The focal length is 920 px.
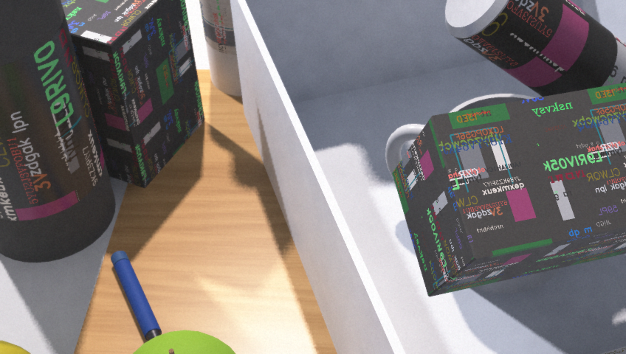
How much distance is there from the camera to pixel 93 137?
57.8 centimetres

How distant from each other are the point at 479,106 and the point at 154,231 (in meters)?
0.228

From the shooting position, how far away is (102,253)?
600 mm

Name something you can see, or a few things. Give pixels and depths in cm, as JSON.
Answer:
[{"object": "box", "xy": [137, 80], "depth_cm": 59.5}, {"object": "pen", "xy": [136, 295], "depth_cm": 55.9}]

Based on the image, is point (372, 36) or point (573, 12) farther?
point (372, 36)

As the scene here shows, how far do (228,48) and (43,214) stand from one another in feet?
0.640

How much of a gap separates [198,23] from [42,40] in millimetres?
296

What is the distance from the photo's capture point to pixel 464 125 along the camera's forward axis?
1.378 feet

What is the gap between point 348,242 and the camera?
436 millimetres

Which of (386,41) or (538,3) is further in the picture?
(386,41)

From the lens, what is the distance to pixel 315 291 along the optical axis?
1.836ft

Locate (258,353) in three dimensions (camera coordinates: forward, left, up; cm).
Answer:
(53.7, 3.2, -10.4)

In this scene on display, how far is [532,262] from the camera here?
17.45 inches

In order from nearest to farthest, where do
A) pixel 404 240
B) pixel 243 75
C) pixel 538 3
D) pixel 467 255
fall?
pixel 467 255 < pixel 538 3 < pixel 404 240 < pixel 243 75

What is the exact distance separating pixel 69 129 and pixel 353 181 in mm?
196

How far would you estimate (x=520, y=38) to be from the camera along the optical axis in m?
0.494

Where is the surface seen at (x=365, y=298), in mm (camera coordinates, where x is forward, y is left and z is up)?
(420, -24, -56)

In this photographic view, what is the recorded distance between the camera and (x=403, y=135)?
562mm
